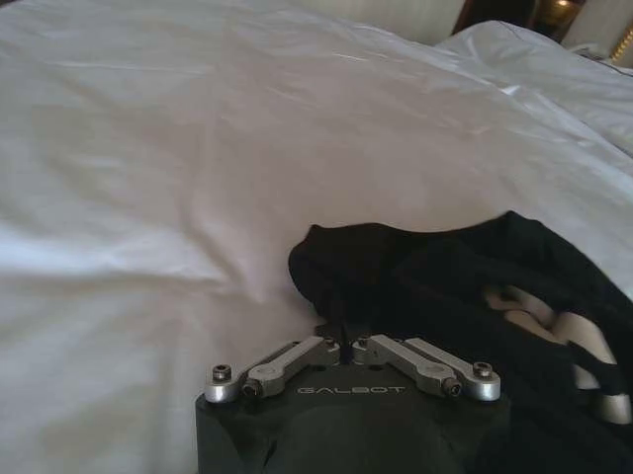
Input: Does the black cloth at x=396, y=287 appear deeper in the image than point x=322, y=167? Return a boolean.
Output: False
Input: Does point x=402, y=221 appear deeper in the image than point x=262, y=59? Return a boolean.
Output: False
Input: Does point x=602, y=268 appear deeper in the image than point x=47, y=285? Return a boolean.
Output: True
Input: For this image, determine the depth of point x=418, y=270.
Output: About 25.2 centimetres
